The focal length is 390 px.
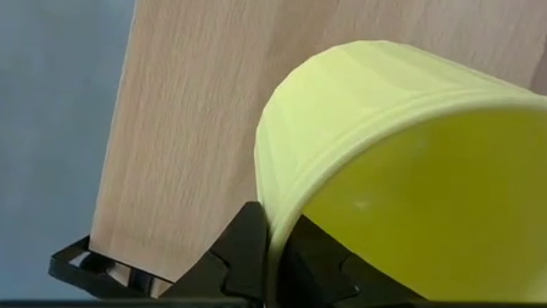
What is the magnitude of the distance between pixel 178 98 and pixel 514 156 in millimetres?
154

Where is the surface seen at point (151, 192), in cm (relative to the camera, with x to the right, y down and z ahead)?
(-7.1, 2.2, 22.2)

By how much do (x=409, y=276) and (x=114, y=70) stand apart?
125.5 cm

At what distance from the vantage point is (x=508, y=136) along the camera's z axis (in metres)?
0.125

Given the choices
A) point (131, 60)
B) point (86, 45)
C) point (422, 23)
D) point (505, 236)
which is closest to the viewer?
point (505, 236)

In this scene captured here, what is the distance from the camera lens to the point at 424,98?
8.5 centimetres

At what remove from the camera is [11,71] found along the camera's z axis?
1.281 metres

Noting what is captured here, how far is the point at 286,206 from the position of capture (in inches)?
3.32

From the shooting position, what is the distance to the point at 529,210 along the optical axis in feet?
0.417

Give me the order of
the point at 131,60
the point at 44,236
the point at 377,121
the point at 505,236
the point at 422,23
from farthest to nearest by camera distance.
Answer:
1. the point at 44,236
2. the point at 131,60
3. the point at 422,23
4. the point at 505,236
5. the point at 377,121

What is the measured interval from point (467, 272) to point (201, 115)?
141mm

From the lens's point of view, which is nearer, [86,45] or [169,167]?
[169,167]

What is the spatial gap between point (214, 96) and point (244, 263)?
0.489 feet

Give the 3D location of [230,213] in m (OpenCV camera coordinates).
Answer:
(-0.024, 0.033, 0.217)

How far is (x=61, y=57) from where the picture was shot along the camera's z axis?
124.3cm

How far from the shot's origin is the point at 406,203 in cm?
15.1

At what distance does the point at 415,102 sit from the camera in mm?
84

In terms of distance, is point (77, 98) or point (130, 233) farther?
point (77, 98)

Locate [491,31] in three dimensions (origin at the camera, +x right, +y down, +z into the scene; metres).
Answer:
(0.097, -0.055, 0.184)

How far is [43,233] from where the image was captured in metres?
1.354

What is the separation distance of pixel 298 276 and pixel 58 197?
4.814 feet

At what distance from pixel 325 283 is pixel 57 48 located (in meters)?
1.430

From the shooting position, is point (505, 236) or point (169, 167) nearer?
point (505, 236)
